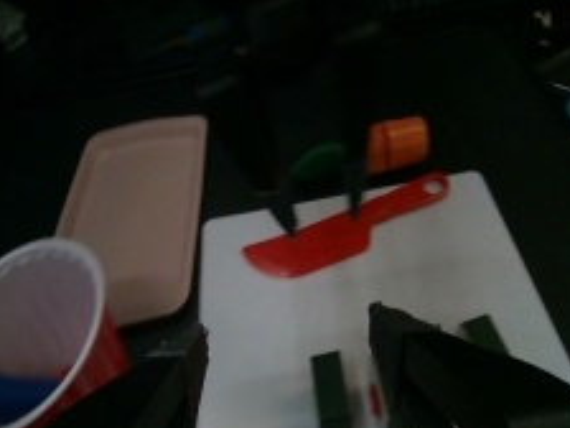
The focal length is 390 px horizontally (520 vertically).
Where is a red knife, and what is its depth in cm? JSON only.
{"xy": [337, 238], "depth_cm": 31.7}
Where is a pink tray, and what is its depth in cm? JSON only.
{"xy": [136, 192], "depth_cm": 37.7}
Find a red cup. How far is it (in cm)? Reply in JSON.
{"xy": [39, 312], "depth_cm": 23.8}
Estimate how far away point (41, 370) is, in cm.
24.8
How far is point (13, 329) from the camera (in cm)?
23.0
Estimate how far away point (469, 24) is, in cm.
44.1
